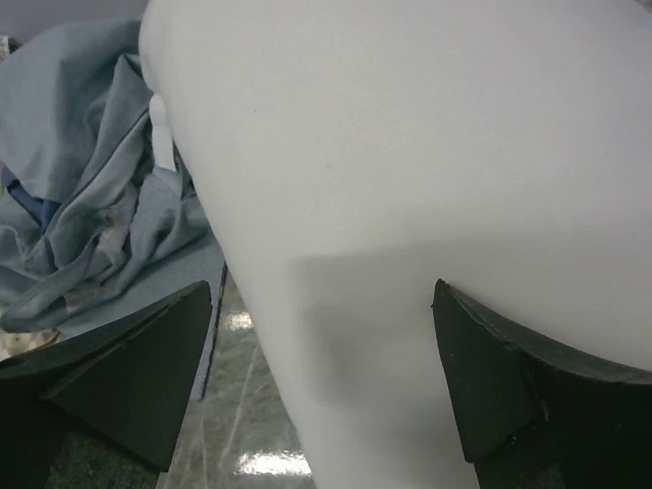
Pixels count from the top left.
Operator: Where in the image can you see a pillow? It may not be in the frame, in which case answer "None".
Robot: (408, 153)
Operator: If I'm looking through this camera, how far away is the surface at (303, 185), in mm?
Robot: 186 mm.
